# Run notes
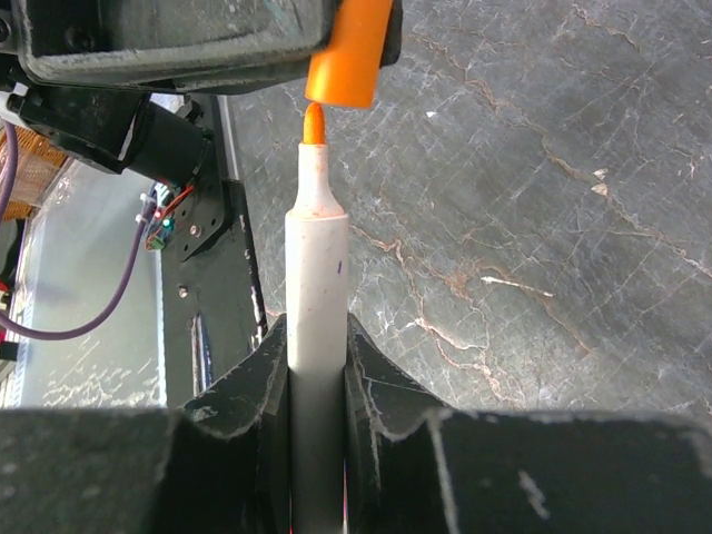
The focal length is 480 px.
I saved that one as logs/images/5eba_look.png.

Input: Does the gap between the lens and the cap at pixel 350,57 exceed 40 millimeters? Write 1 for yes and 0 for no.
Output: 1
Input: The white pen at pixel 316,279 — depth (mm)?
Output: About 94 millimeters.
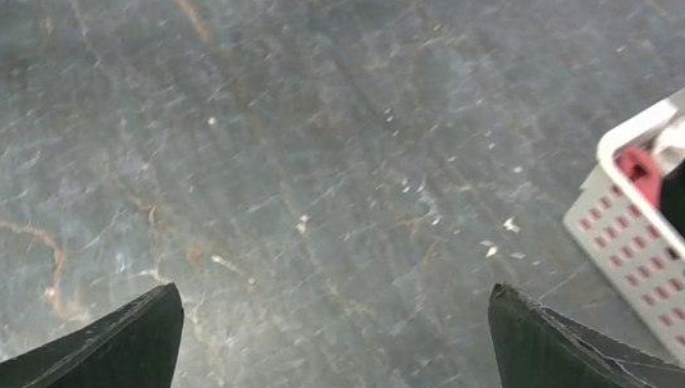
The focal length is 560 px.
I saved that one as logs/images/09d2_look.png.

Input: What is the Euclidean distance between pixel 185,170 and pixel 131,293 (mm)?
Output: About 94 millimeters.
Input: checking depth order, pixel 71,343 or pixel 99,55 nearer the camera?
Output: Pixel 71,343.
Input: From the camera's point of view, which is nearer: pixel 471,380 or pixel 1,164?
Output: Pixel 471,380.
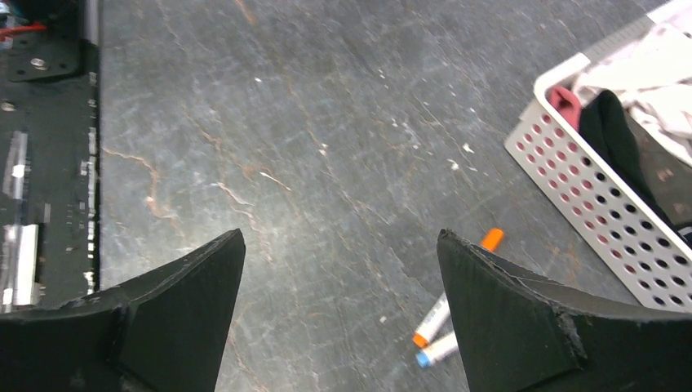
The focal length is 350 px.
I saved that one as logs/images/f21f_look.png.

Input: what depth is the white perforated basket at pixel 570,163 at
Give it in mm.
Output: About 282 millimeters.
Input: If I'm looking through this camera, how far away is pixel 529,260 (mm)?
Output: About 310 millimeters.
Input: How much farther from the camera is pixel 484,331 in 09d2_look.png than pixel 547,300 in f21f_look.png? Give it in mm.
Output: 269 millimeters.
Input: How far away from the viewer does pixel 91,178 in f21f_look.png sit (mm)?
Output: About 326 millimeters.
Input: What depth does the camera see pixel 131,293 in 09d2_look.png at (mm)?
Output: About 348 millimeters.
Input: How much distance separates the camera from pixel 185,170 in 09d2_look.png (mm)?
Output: About 392 millimeters.
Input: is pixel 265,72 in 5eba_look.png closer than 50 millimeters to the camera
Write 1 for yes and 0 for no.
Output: 0
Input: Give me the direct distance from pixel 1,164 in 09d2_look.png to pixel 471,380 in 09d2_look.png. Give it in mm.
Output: About 351 millimeters.
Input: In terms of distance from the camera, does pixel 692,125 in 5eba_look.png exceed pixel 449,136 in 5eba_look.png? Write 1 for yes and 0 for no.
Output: 0
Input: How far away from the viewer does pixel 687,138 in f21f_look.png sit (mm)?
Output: About 263 millimeters.
